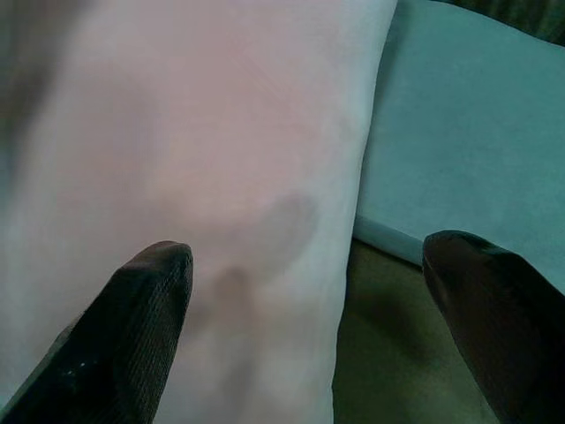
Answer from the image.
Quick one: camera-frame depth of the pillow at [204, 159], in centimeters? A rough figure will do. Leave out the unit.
17

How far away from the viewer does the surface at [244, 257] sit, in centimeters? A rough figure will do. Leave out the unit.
18

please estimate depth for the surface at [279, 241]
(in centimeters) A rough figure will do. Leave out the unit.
18

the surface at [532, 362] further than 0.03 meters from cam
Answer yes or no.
yes

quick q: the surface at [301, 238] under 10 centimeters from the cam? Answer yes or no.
no

